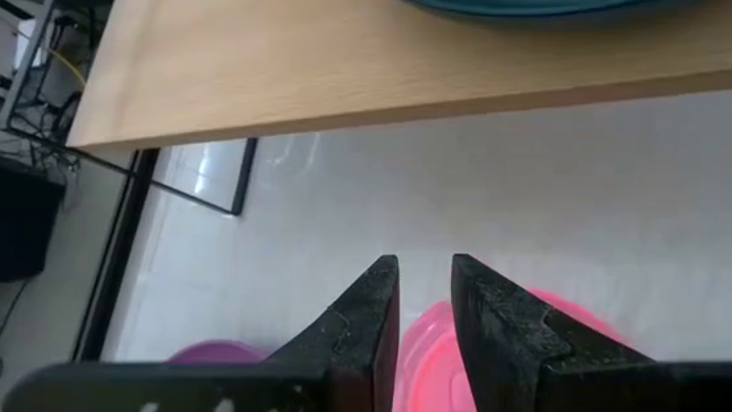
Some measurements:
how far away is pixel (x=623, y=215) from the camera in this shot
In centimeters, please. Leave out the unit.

24.8

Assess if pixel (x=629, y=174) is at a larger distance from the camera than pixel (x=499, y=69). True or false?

true

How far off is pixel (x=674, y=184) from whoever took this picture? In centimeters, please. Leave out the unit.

24.0

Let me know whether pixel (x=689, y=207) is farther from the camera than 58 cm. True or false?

false

